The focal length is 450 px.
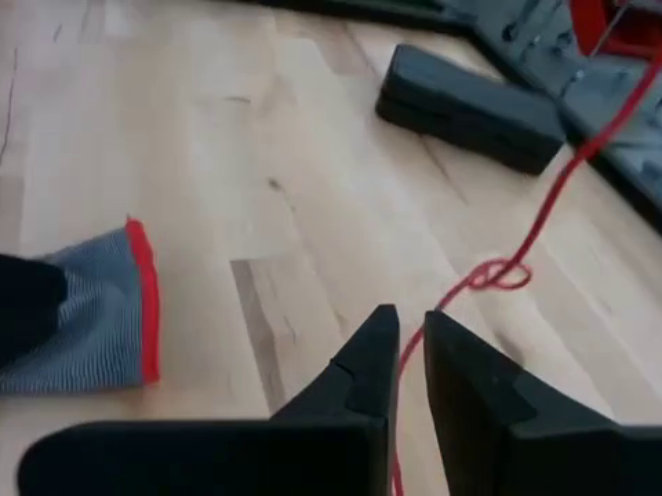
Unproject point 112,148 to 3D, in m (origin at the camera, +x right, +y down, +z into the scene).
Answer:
(-0.127, -0.058, 0.272)

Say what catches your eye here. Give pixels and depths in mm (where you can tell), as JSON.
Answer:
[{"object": "small knot", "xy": [499, 273], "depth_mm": 278}, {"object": "thin red cord", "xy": [564, 174]}]

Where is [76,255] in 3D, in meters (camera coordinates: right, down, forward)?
(-0.108, 0.003, 0.200)

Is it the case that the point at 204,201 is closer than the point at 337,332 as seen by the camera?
No

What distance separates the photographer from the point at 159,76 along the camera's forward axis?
33.3cm

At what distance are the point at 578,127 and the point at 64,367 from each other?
0.46m

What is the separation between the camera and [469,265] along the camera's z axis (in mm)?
278

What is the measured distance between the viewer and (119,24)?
0.37 metres

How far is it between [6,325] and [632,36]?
3337mm

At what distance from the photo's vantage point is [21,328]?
0.564 ft

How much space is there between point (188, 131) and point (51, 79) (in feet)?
0.30

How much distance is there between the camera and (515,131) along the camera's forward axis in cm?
35.0

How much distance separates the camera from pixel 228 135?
30.7 centimetres

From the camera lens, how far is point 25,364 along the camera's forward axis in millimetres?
169

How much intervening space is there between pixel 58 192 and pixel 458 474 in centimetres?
24.0

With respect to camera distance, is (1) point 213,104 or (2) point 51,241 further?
(1) point 213,104

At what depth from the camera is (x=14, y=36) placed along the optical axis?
1.057 feet

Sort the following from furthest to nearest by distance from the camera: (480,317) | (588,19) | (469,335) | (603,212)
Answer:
(588,19) → (603,212) → (480,317) → (469,335)
